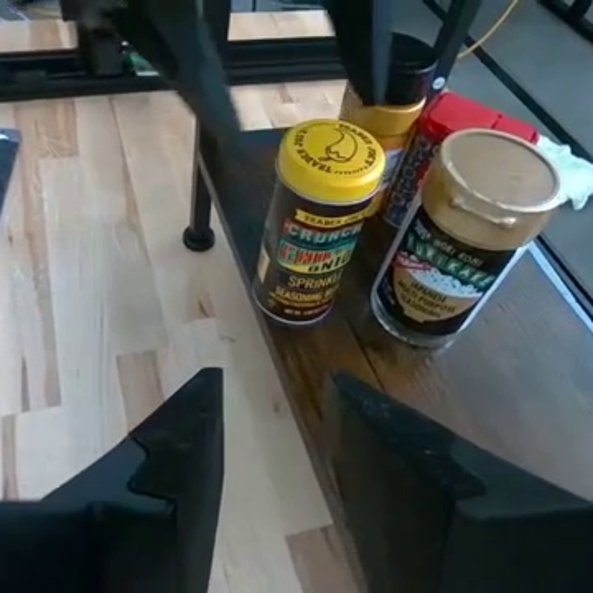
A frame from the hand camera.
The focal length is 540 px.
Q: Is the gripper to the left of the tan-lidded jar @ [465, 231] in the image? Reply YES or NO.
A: YES
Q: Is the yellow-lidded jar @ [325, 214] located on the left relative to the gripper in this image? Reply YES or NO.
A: NO
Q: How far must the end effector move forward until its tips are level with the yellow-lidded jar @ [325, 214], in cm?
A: 15.0
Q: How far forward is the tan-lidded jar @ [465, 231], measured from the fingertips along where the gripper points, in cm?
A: 14.1
